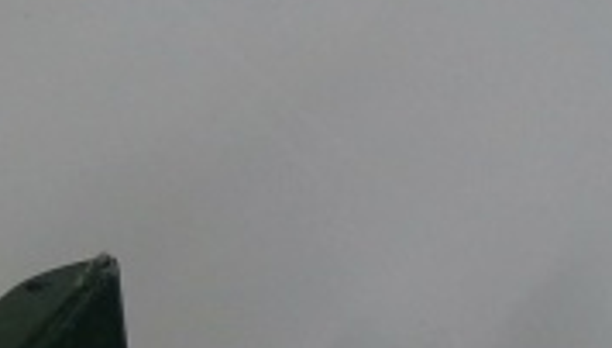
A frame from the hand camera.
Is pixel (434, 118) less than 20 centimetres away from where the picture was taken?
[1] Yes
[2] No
[1] Yes

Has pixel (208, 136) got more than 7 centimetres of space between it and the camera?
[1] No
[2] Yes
[2] Yes

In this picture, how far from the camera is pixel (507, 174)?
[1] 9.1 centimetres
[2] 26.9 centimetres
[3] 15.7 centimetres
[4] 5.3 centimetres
[3] 15.7 centimetres

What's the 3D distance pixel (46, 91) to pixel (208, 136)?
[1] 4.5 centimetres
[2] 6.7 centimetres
[1] 4.5 centimetres

